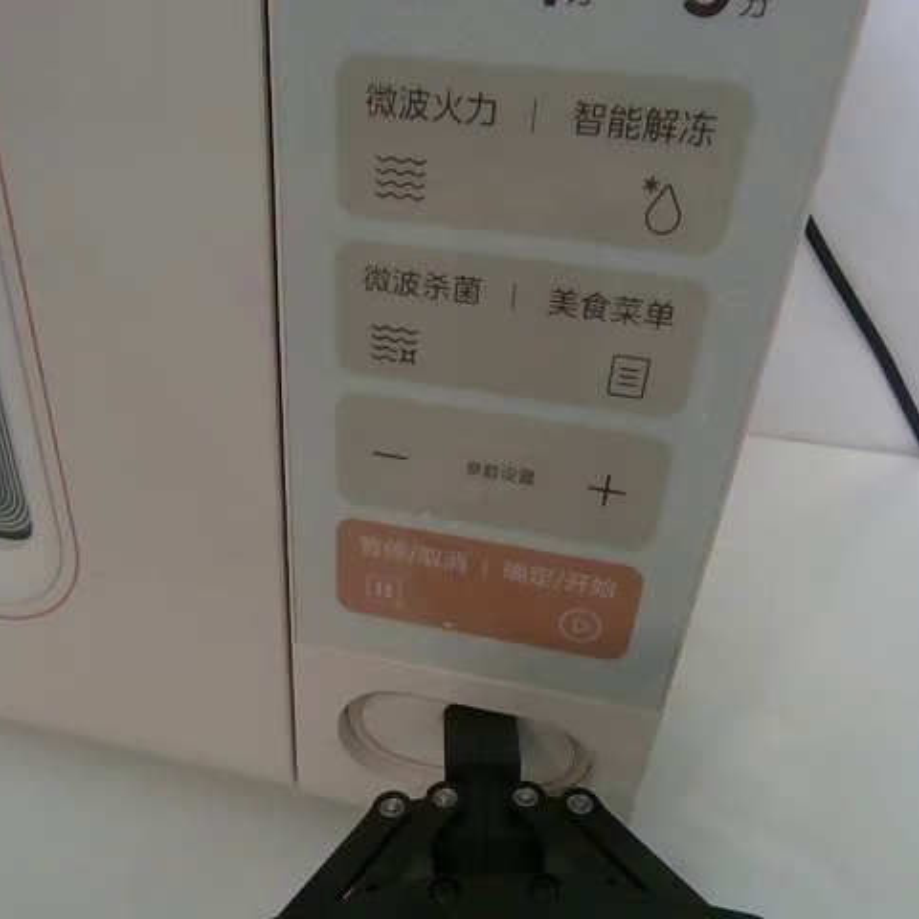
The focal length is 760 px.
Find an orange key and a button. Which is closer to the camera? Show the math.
Orange key: pixel (485, 590), depth ~ 14.5 cm
Button: pixel (406, 730), depth ~ 17.1 cm
Compare the depths: 14.5 < 17.1
Closer to the camera: orange key
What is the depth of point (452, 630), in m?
0.15
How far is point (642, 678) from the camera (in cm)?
14.8
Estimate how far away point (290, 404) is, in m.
0.14
